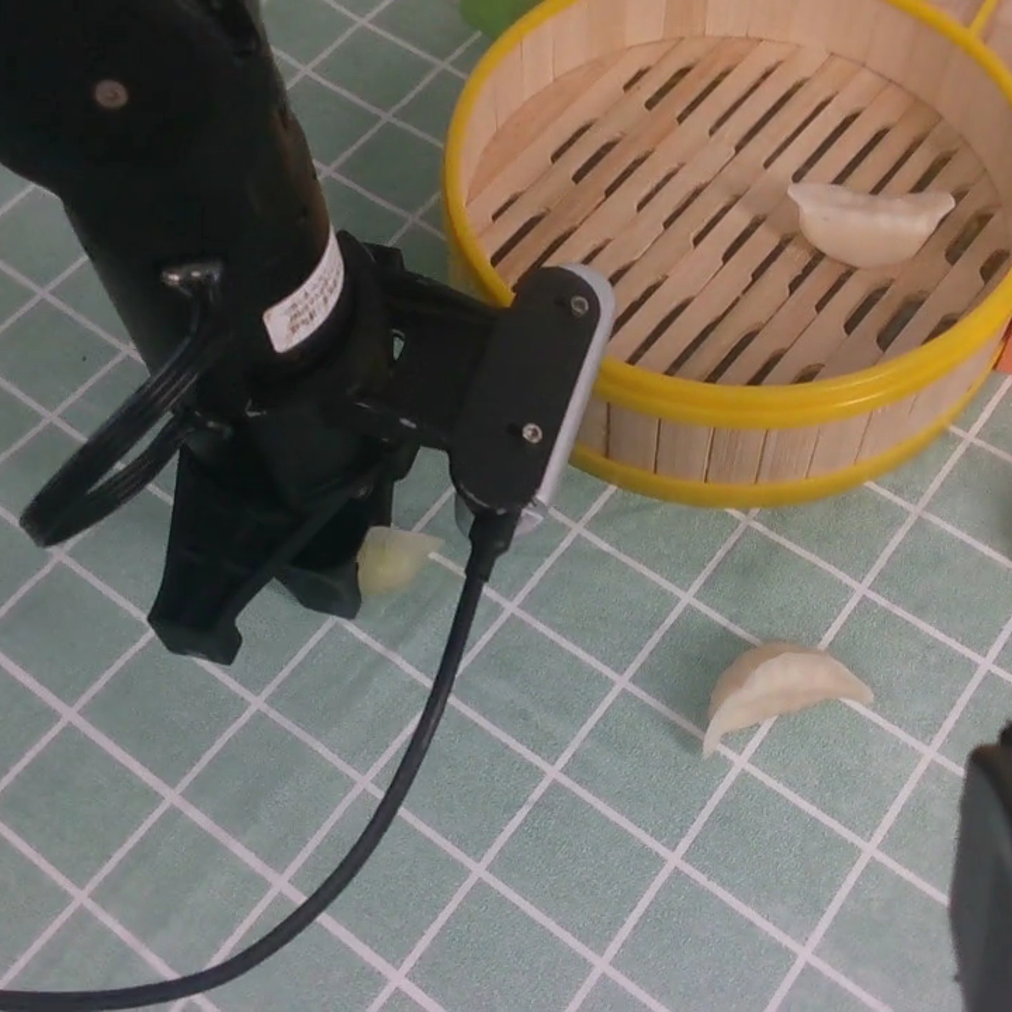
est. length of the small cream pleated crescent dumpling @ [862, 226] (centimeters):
4.9
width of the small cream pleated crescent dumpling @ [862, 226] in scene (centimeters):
2.7
